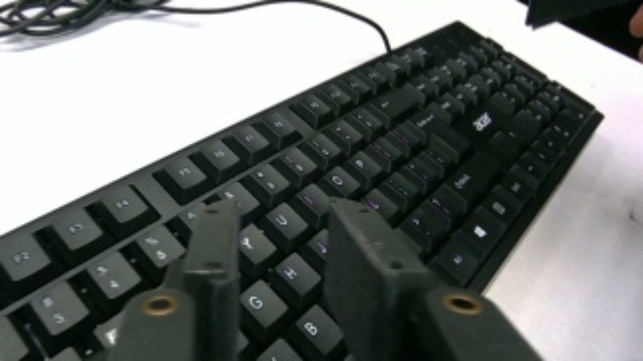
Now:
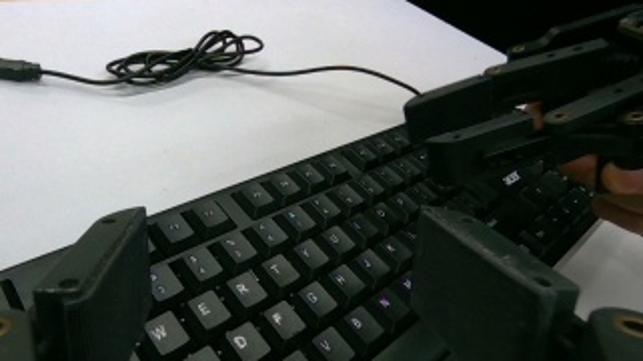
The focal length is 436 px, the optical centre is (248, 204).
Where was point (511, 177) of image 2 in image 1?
[482, 121]
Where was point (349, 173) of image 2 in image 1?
[299, 132]
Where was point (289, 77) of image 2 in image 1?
[226, 14]
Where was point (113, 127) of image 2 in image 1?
[5, 93]
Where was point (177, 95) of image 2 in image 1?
[88, 45]
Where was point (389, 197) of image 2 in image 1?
[347, 159]
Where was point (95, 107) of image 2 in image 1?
out of view
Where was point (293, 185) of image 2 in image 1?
[230, 155]
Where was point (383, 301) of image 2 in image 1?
hidden
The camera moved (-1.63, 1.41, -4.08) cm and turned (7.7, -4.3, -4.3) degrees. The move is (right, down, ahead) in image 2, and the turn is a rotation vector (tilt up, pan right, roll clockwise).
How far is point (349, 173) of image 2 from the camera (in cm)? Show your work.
Match in image 1: (299, 132)
Lens distortion: small
Corrected for the turn = (299, 132) rotated by (-7.7, 4.3, 4.3) degrees = (335, 196)
Shift in y = 196 - 173 = 23 px
Pixels from centre = 196 - 204 = -8 px
Depth = (focal length * move down - pixels from centre * move ahead) / shift = (436 * 1.41 - (-8) * (-4.08)) / 23 = (614.76 - 32.64) / 23 = 582.12 / 23 = 25.3 cm
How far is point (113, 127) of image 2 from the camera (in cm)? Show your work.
Match in image 1: (5, 93)
Lens distortion: small
Corrected for the turn = (5, 93) rotated by (-7.7, 4.3, 4.3) degrees = (58, 141)
Shift in x = 58 - 113 = -55 px
Pixels from centre = 58 - 248 = -190 px
Depth = (focal length * move right - pixels from centre * move ahead) / shift = (436 * (-1.63) - (-190) * (-4.08)) / (-55) = (-710.68 - 775.2) / (-55) = -1485.88 / (-55) = 27.0 cm
